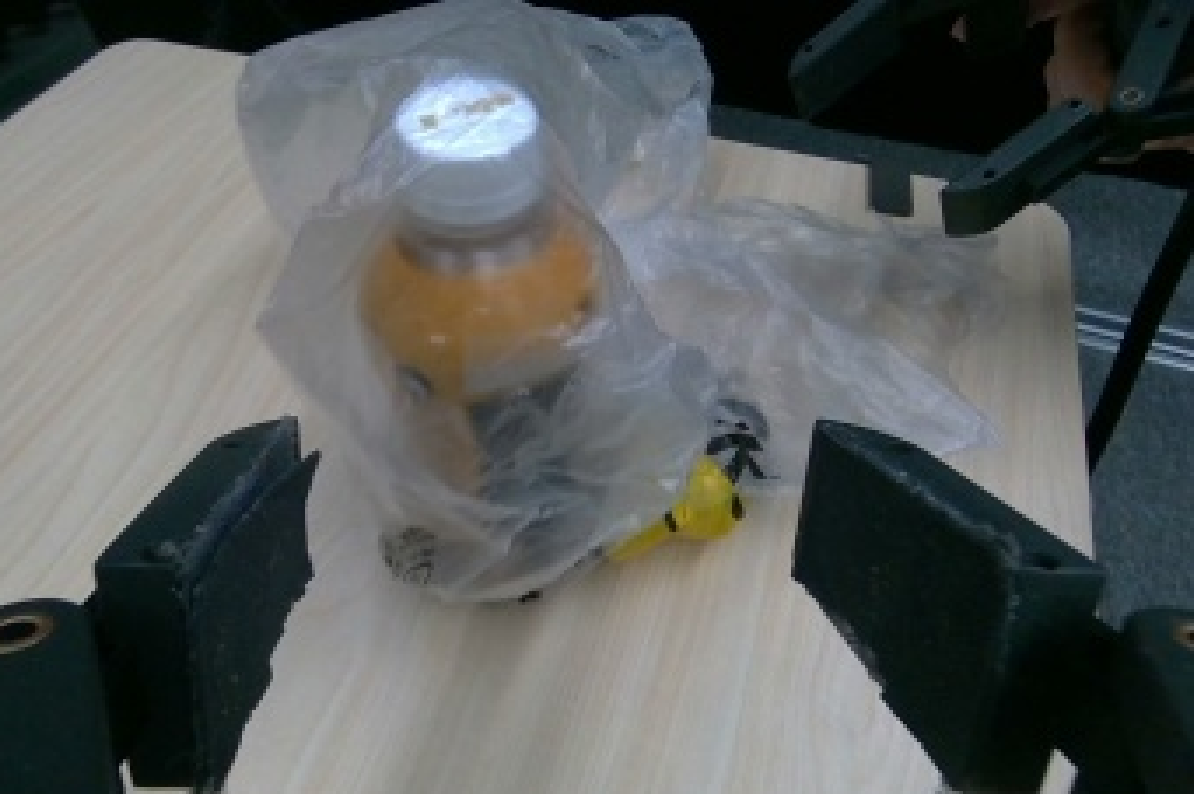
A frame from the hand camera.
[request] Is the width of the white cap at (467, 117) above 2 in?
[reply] No
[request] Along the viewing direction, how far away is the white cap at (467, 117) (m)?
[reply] 0.153
